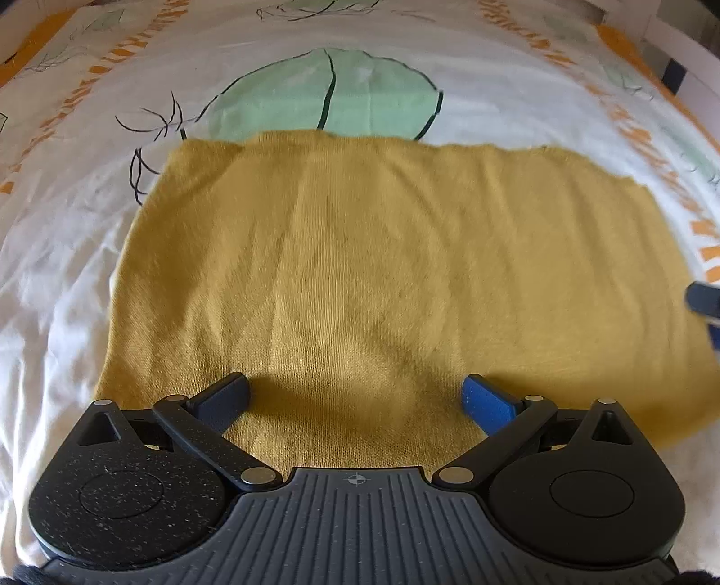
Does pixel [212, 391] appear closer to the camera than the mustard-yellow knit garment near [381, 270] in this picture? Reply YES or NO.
YES.

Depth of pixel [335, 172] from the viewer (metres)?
0.201 m.

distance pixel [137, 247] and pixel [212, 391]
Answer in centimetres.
10.2 cm.

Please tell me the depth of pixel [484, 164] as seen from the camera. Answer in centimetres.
20.4 cm.

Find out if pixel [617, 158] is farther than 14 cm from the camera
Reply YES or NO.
YES.

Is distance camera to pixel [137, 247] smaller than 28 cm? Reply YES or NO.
YES.

